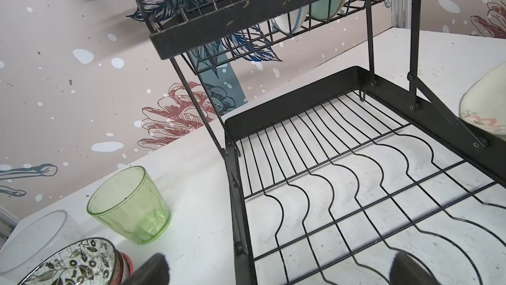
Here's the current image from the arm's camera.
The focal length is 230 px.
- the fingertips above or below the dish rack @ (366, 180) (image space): Below
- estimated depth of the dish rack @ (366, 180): 30.0 centimeters
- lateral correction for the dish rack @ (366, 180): Right
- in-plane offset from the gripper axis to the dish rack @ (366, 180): Right 12.2 centimeters, down 10.0 centimeters
